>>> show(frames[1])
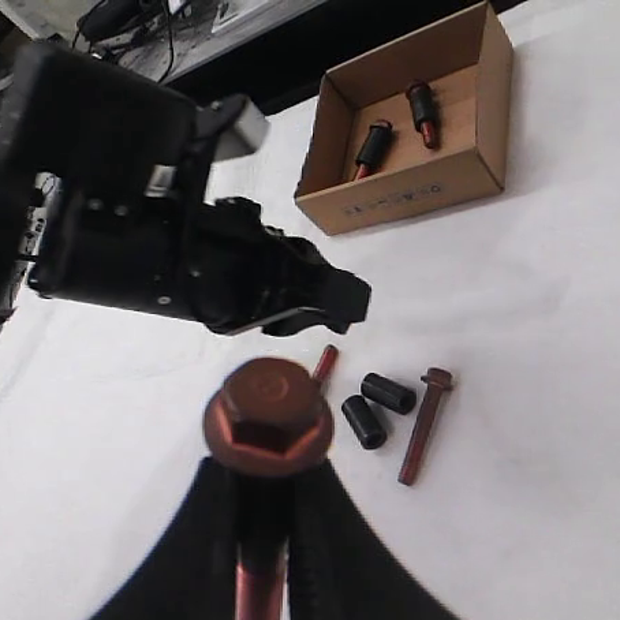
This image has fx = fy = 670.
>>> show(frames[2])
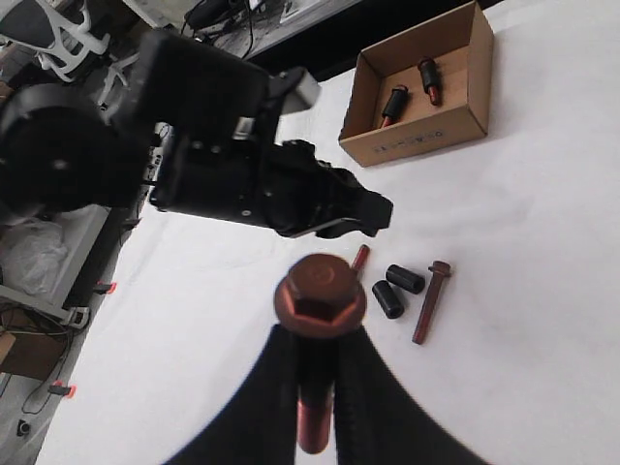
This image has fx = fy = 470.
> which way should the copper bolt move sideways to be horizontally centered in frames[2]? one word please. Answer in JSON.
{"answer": "left"}
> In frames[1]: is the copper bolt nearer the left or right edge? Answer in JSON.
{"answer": "right"}
